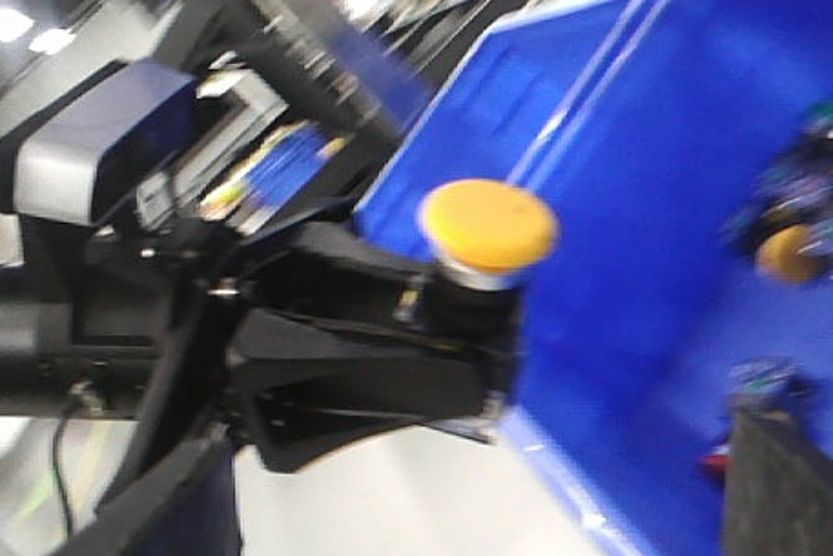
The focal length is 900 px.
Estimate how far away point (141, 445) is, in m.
0.26
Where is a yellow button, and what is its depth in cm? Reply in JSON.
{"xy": [494, 228], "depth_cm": 24.9}
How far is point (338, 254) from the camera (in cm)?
29.7
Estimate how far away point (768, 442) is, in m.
0.10
